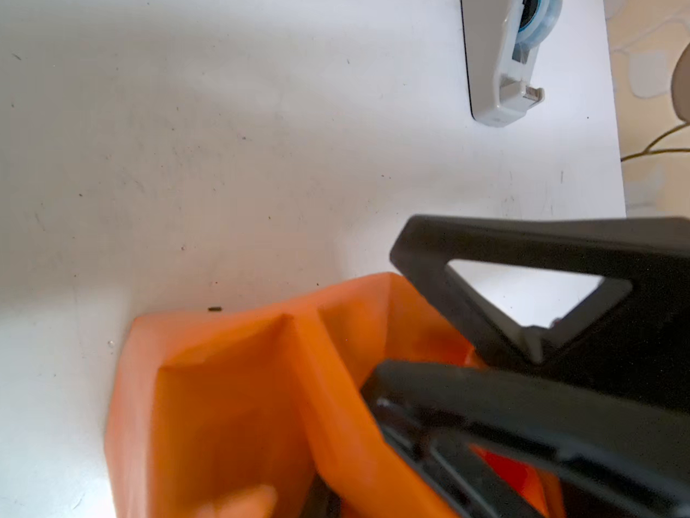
Q1. Estimate the camera's range to pixel column 348, row 127.
A) 0.391 metres B) 0.900 metres C) 0.258 metres D) 0.593 metres
A1. C) 0.258 metres

Q2. Estimate the camera's range to pixel column 52, row 343.
A) 0.273 metres B) 0.166 metres C) 0.061 metres D) 0.100 metres
A2. B) 0.166 metres

Q3. Estimate the camera's range to pixel column 211, row 85.
A) 0.072 metres B) 0.123 metres C) 0.360 metres D) 0.210 metres
A3. D) 0.210 metres

Q4. Estimate the camera's range to pixel column 649, row 124.
A) 0.524 metres B) 0.297 metres C) 0.927 metres D) 0.168 metres
A4. A) 0.524 metres

Q5. Estimate the camera's range to pixel column 41, row 85.
A) 0.019 metres B) 0.083 metres C) 0.040 metres D) 0.171 metres
A5. D) 0.171 metres

Q6. Estimate the camera's range to pixel column 123, row 231.
A) 0.183 metres B) 0.101 metres C) 0.332 metres D) 0.601 metres
A6. A) 0.183 metres

Q7. Estimate the camera's range to pixel column 63, row 83.
A) 0.307 metres B) 0.175 metres
A7. B) 0.175 metres

Q8. Compute the norm of the vector from pixel column 41, row 85 to pixel column 63, row 83. Answer in m.
A8. 0.008 metres

